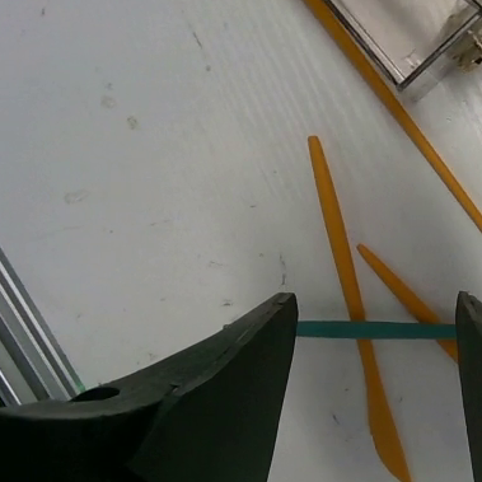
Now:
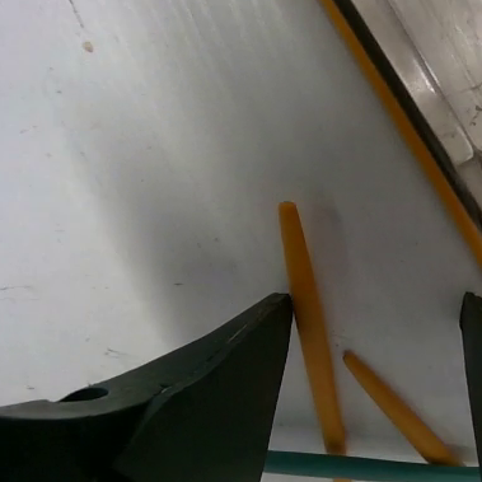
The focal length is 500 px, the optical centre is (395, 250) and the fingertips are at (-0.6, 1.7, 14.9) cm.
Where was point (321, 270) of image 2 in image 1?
[337, 185]
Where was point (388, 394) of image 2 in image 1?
[391, 276]
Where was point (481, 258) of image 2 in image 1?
[436, 166]
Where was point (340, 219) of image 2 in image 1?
[344, 146]
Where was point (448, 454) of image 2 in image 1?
[432, 316]
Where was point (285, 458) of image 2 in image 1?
[322, 327]
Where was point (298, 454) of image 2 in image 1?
[331, 323]
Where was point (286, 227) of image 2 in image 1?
[313, 153]
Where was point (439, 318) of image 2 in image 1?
[416, 210]
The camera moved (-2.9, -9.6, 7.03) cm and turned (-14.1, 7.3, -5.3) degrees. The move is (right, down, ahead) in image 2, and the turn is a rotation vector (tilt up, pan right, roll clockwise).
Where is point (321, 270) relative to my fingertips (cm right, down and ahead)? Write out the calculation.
Same point in image 1: (337, 185)
Lens distortion: small
With the camera's turn undone = (337, 185) rotated by (14.1, -7.3, 5.3) degrees = (278, 41)
Shift in y = 41 - 270 = -229 px
Pixels from centre = 41 - 250 = -209 px
Depth = (focal length · move down - pixels from centre · move ahead) / shift = (500 · (-9.6) - (-209) · 7.03) / (-229) = (-4800 - (-1469.27)) / (-229) = -3330.73 / (-229) = 14.5 cm
Right of the camera = (x - centre x) · depth / focal length = (321 - 395) · 14.5 / 500 = -2.1 cm
Down from the camera = (y - centre y) · depth / focal length = (270 - 250) · 14.5 / 500 = 0.6 cm
Offset = (right, down, depth) - fingertips = (-2.1, 0.6, 14.5) - (-0.6, 1.7, 14.9) = (-1.5, -1.1, -0.4) cm
Between the fingers? maybe
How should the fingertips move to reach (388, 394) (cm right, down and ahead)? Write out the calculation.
Same point in image 1: (391, 276)
Lens distortion: small
With the camera's turn undone = (391, 276) rotated by (14.1, -7.3, 5.3) degrees = (329, 148)
Shift in y = 148 - 394 = -246 px
Pixels from centre = 148 - 250 = -102 px
Depth = (focal length · move down - pixels from centre · move ahead) / shift = (500 · (-9.6) - (-102) · 7.03) / (-246) = (-4800 - (-717.06)) / (-246) = -4082.94 / (-246) = 16.6 cm
Right of the camera = (x - centre x) · depth / focal length = (388 - 395) · 16.6 / 500 = -0.2 cm
Down from the camera = (y - centre y) · depth / focal length = (394 - 250) · 16.6 / 500 = 4.8 cm
Offset = (right, down, depth) - fingertips = (-0.2, 4.8, 16.6) - (-0.6, 1.7, 14.9) = (0.4, 3.1, 1.7) cm
Between the fingers? no
